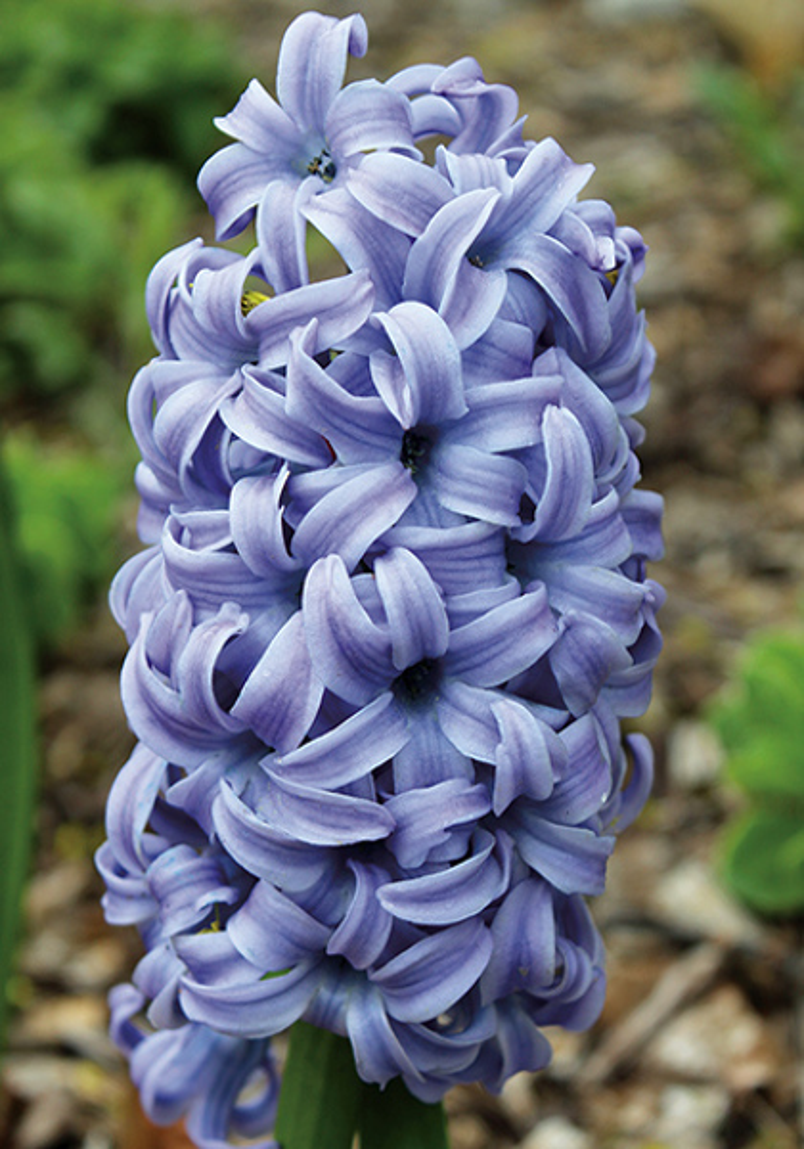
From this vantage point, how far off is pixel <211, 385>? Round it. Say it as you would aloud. twenty-eight centimetres
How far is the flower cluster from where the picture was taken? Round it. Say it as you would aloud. twenty-six centimetres
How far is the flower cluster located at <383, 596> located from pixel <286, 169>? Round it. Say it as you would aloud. seven centimetres
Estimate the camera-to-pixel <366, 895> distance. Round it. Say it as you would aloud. twenty-seven centimetres
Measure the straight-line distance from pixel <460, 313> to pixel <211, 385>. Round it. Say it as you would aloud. four centimetres
